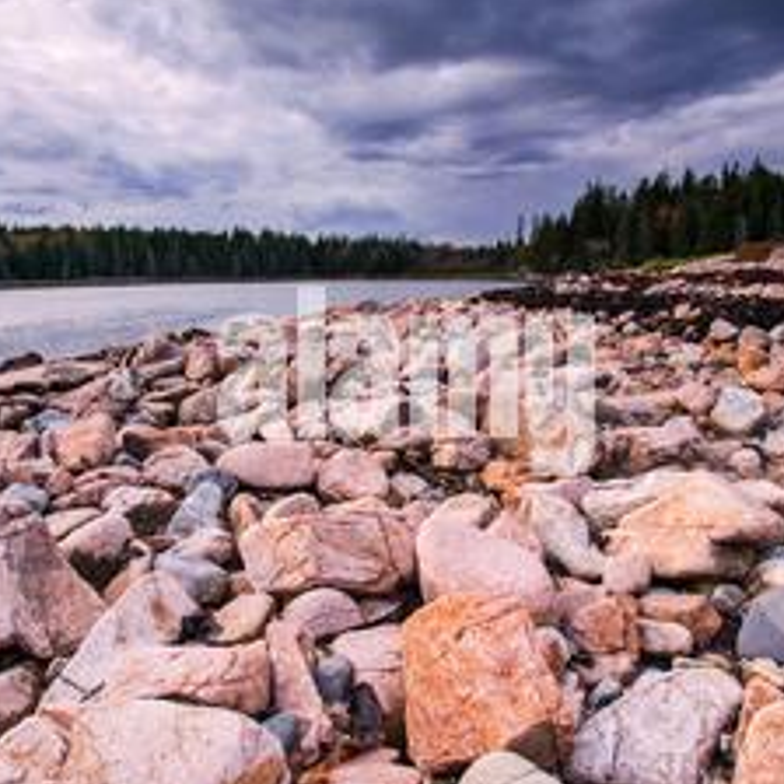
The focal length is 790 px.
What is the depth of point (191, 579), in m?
3.207
